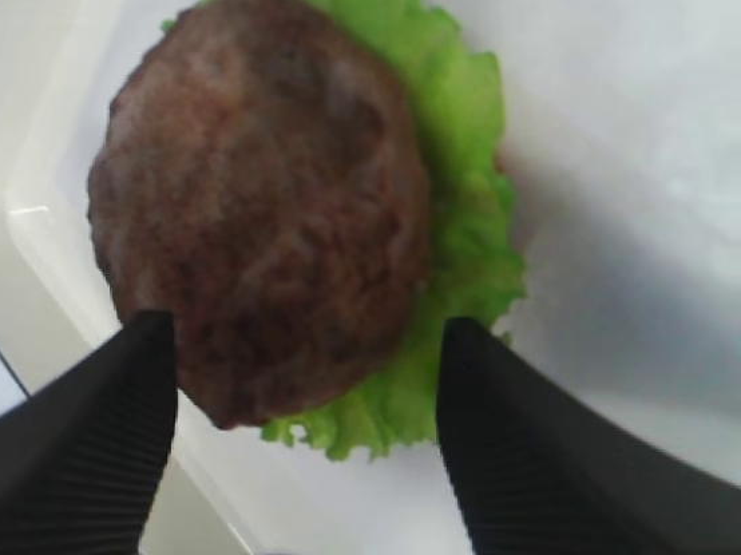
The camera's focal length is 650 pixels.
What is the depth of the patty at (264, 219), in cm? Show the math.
Real size ~ 8.9 cm
Opposite edges: (196, 8), (323, 402)
Size in the image = sqrt((323 - 196)**2 + (402 - 8)**2) = 414 px
Distance = focal length * real size / size in the image = 650 * 8.9 / 414 = 14.0 cm
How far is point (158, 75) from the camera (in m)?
0.145
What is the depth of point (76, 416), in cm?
8.0
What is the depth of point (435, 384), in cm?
13.6
